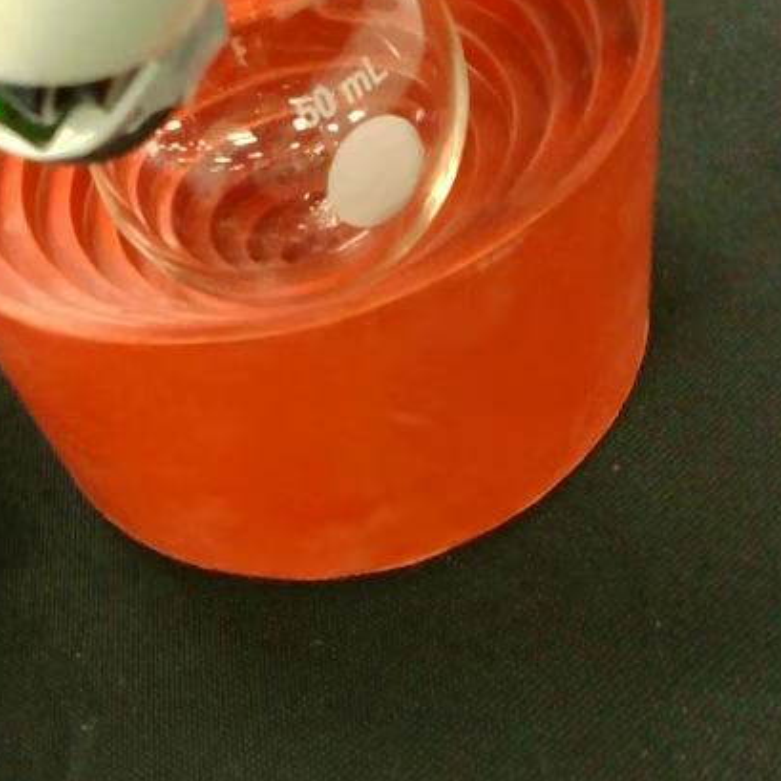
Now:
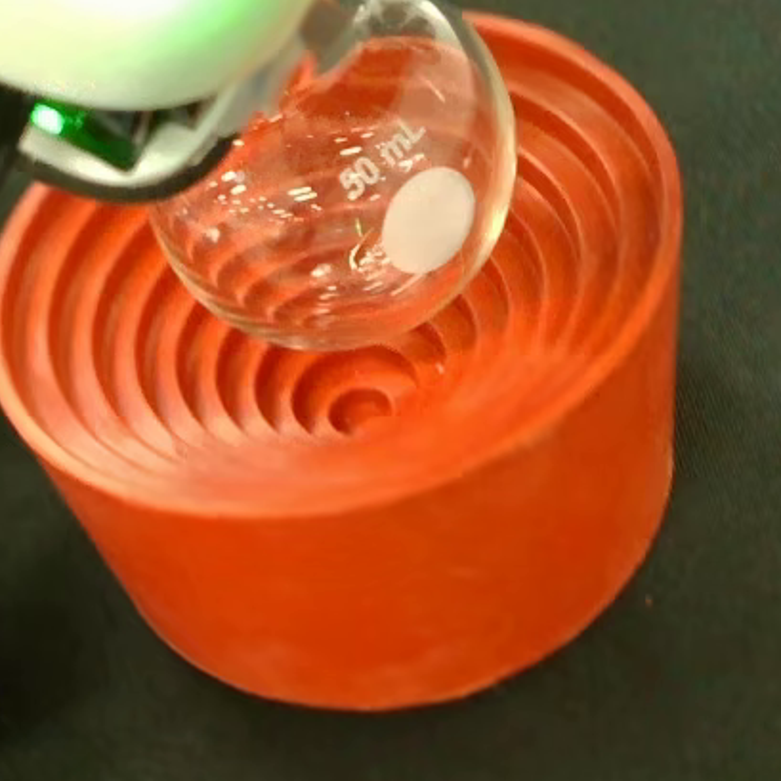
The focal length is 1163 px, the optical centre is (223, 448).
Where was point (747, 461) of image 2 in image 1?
[727, 324]
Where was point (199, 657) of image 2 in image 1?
[135, 525]
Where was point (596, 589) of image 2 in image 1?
[559, 450]
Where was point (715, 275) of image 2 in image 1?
[700, 136]
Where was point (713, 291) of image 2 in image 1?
[697, 151]
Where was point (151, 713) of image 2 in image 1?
[84, 586]
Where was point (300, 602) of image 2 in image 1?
[235, 448]
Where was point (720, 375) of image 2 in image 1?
[702, 237]
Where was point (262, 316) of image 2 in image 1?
moved
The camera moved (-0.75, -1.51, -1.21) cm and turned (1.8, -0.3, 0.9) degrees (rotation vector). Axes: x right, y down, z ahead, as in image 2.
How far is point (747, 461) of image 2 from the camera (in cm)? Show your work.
Match in image 1: (727, 324)
Lens distortion: small
Without the rotation = (727, 324) rotated by (-1.8, 0.3, -0.9) degrees = (731, 353)
Disparity in y = 353 − 461 = -108 px
Pixels from centre = 353 − 448 = -95 px
Depth = (focal length × move down − pixels from centre × move ahead) ÷ disparity = (1163 × (-1.51) − (-95) × (-1.21)) ÷ (-108) = (-1756.13 − 114.95) ÷ (-108) = -1871.08 ÷ (-108) = 17.3 cm
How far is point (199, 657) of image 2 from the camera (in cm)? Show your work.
Match in image 1: (135, 525)
Lens distortion: small
Without the rotation = (135, 525) rotated by (-1.8, 0.3, -0.9) degrees = (142, 563)
Disparity in y = 563 − 657 = -94 px
Pixels from centre = 563 − 448 = 115 px
Depth = (focal length × move down − pixels from centre × move ahead) ÷ disparity = (1163 × (-1.51) − 115 × (-1.21)) ÷ (-94) = (-1756.13 − (-139.15)) ÷ (-94) = -1616.98 ÷ (-94) = 17.2 cm
